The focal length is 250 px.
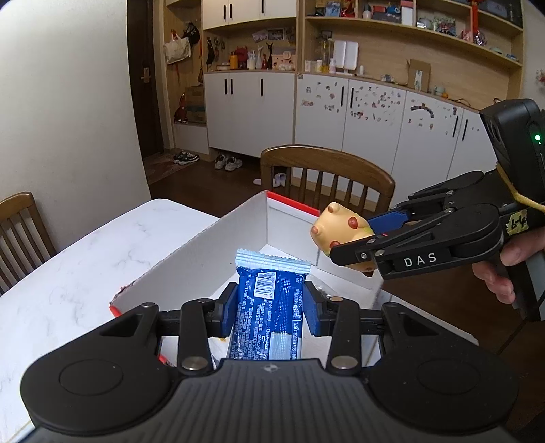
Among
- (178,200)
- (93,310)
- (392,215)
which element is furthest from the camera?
(178,200)

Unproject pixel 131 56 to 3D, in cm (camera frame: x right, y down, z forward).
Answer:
(-153.5, -189.2, 205.0)

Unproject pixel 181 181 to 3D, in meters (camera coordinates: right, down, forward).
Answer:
(-0.862, -0.439, 2.349)

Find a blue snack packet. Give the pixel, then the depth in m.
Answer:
(269, 317), 0.138 m

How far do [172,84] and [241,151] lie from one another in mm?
1286

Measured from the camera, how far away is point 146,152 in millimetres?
2765

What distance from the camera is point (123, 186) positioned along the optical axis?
1125 millimetres

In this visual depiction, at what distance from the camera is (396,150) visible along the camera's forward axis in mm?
1570

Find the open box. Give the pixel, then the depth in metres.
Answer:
(290, 226), 0.401 metres

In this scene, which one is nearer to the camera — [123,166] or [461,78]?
[123,166]

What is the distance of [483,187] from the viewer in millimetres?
139

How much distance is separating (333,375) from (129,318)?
7.4 cm

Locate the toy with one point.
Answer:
(337, 228)

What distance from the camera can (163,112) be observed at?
8.718 feet

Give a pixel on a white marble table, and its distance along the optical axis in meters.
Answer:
[78,273], 0.379 meters

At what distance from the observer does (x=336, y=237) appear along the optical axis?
0.710 feet

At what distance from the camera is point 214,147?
8.352 ft

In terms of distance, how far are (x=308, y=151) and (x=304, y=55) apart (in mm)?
1354

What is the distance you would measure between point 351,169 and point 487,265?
2.183ft

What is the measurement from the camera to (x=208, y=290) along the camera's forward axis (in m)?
0.353

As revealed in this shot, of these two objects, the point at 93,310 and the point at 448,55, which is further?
the point at 448,55
